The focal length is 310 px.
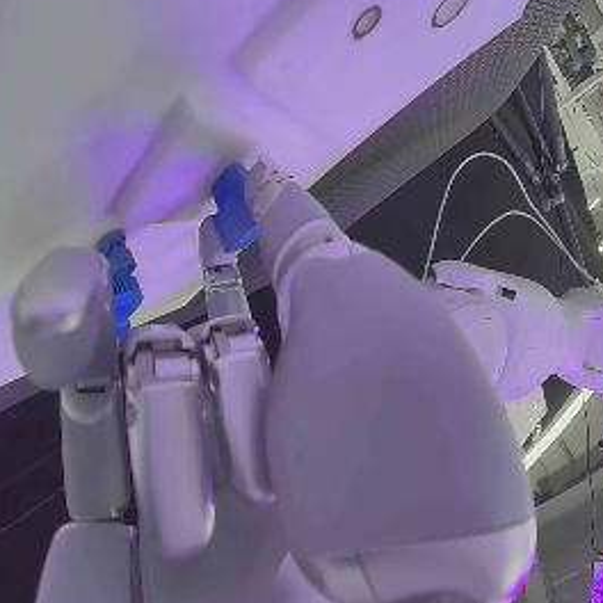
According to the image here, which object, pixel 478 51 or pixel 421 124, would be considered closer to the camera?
pixel 478 51

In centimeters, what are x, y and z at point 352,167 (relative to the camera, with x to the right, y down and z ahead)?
(5.0, -10.4, 28.8)

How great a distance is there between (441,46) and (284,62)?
11.1cm

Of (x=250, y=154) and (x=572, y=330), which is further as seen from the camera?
(x=572, y=330)

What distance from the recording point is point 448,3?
99 mm

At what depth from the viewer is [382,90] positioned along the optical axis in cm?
15.1

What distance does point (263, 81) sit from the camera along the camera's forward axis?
91 mm

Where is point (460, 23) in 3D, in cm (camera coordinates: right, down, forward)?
(8.3, -11.5, 12.3)

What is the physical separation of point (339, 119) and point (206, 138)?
8.0 cm

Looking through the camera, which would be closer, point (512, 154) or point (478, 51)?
point (478, 51)

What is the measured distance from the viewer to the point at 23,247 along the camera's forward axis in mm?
85

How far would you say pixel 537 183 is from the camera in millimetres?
530

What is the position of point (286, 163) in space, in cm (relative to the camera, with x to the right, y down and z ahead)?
(-0.8, -6.0, 16.0)

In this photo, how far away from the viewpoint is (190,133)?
3.66 inches

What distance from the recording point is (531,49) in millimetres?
241

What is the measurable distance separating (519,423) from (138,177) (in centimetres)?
132.9

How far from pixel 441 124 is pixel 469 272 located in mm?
178

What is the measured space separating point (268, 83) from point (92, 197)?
71 mm

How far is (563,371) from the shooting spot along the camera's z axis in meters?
0.318

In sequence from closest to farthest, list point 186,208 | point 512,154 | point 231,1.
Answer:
point 231,1, point 186,208, point 512,154

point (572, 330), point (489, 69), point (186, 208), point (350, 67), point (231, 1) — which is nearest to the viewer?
point (231, 1)

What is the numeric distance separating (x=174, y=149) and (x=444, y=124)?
36.0cm

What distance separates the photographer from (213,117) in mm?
96
